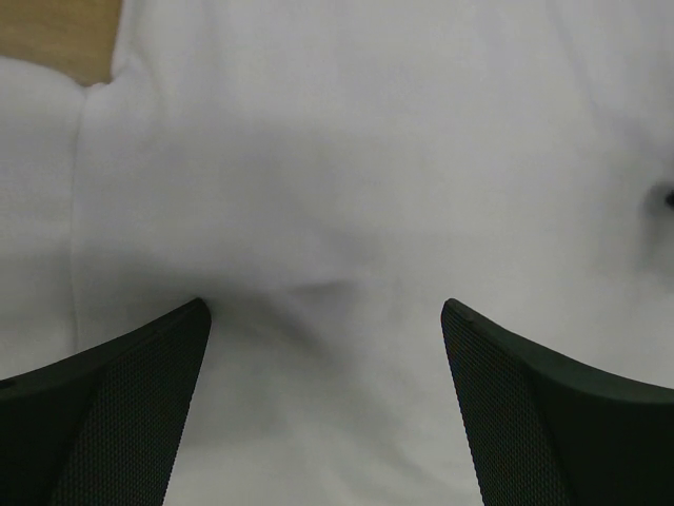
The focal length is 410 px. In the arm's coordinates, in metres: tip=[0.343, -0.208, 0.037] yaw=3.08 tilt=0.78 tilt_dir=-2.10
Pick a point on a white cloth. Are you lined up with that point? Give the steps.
White cloth: at (326, 168)
Going straight down, the gripper lands at: (301, 294)
Error right in the picture ~ 0.011 m
Error up in the picture ~ 0.050 m
Picture right, in the arm's axes = (cos(yaw), sin(yaw)) = (cos(3.08), sin(3.08)) = (-0.998, 0.062)
Picture up, in the arm's axes = (-sin(yaw), cos(yaw)) = (-0.062, -0.998)
Move = error right * picture right + error up * picture up = 0.011 * (-0.998, 0.062) + 0.050 * (-0.062, -0.998) = (-0.014, -0.049) m
New position = tip + move = (0.343, -0.208) + (-0.014, -0.049) = (0.329, -0.257) m
Distance to move = sqrt((-0.014)**2 + (-0.049)**2) = 0.051 m
Lined up (within 0.02 m)? 0.051 >= 0.02, so no
